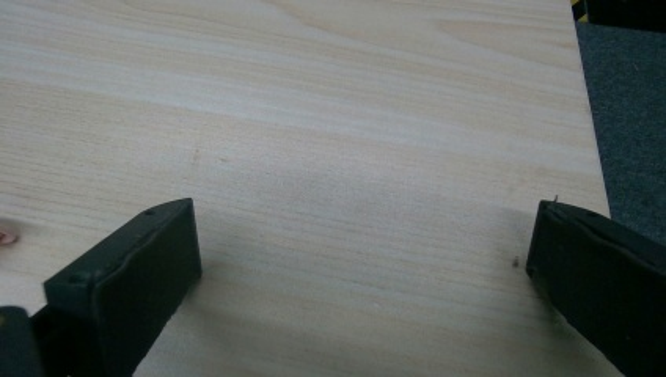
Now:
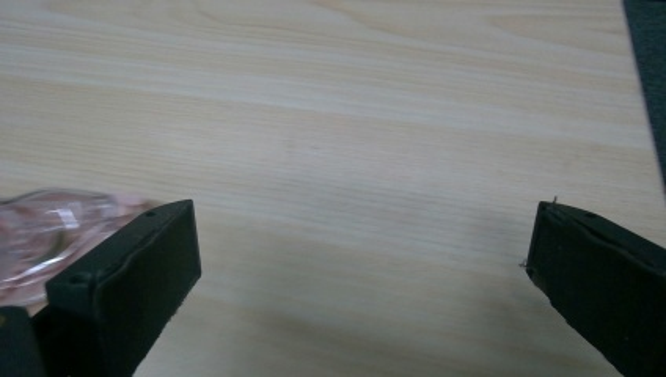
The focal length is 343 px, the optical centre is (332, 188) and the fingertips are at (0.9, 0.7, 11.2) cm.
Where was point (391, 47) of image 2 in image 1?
[327, 48]
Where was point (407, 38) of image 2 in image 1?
[346, 38]
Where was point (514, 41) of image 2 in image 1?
[461, 49]
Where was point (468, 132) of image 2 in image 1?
[405, 148]
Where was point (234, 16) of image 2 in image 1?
[150, 1]
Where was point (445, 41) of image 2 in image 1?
[387, 44]
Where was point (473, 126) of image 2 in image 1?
[410, 141]
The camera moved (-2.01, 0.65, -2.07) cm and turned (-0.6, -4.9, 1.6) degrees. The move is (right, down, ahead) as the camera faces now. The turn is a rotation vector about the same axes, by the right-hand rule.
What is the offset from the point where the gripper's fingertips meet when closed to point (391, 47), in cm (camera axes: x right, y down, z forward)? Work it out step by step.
Same point in image 1: (327, 48)
Lens distortion: small
With the camera's turn undone = (327, 48) rotated by (0.6, 4.9, -1.6) degrees = (352, 43)
Shift in x = 352 − 391 = -39 px
Pixels from centre = 352 − 332 = 20 px
Depth = (focal length × move right − pixels from centre × move ahead) / shift = (343 × (-2.01) − 20 × (-2.07)) / (-39) = (-689.43 − (-41.4)) / (-39) = -648.03 / (-39) = 16.6 cm
Right of the camera = (x − centre x) × depth / focal length = (391 − 332) × 16.6 / 343 = 2.9 cm
Down from the camera = (y − centre y) × depth / focal length = (47 − 188) × 16.6 / 343 = -6.8 cm
Offset = (right, down, depth) − fingertips = (2.9, -6.8, 16.6) − (0.9, 0.7, 11.2) = (2.0, -7.5, 5.4) cm
Would closing now pinch that exact spot? no
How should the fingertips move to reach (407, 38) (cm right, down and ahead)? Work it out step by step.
Same point in image 1: (346, 38)
Lens distortion: small
With the camera's turn undone = (346, 38) rotated by (0.6, 4.9, -1.6) degrees = (371, 32)
Shift in x = 371 − 407 = -36 px
Pixels from centre = 371 − 332 = 39 px
Depth = (focal length × move right − pixels from centre × move ahead) / shift = (343 × (-2.01) − 39 × (-2.07)) / (-36) = (-689.43 − (-80.73)) / (-36) = -608.7 / (-36) = 16.9 cm
Right of the camera = (x − centre x) × depth / focal length = (407 − 332) × 16.9 / 343 = 3.7 cm
Down from the camera = (y − centre y) × depth / focal length = (38 − 188) × 16.9 / 343 = -7.4 cm
Offset = (right, down, depth) − fingertips = (3.7, -7.4, 16.9) − (0.9, 0.7, 11.2) = (2.8, -8.1, 5.7) cm
Would closing now pinch that exact spot? no
